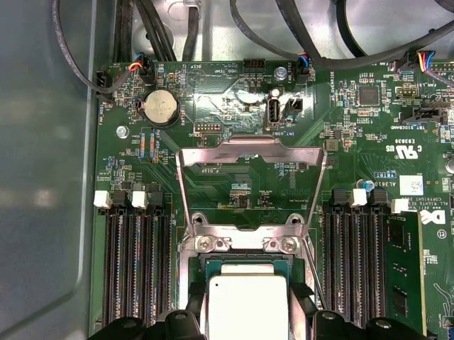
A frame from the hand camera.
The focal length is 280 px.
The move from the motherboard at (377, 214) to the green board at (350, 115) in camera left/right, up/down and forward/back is 8 mm to the left, 56 mm up and 15 mm forward.
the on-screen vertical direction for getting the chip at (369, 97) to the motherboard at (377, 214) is down
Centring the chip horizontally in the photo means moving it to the left.
